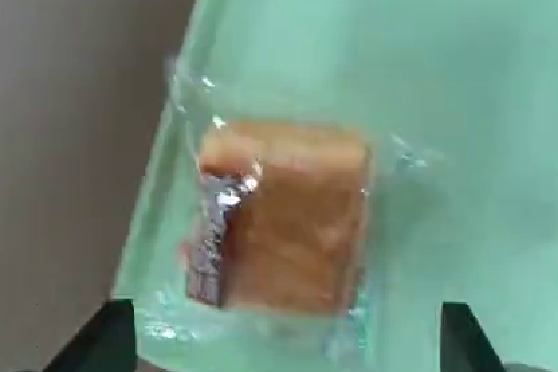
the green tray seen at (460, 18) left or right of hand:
right
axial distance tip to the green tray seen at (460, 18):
9 cm
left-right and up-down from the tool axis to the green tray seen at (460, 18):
7 cm to the right / 9 cm up
